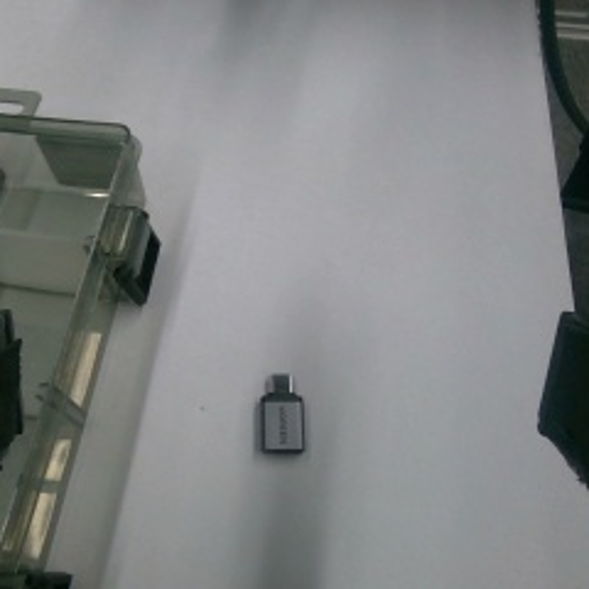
### Can u tell how long the small dark adapter is
2.7 cm.

### Would you mind estimating how wide the small dark adapter is?
1.4 cm.

### The small dark adapter is how far from the camera?
18.1 cm.

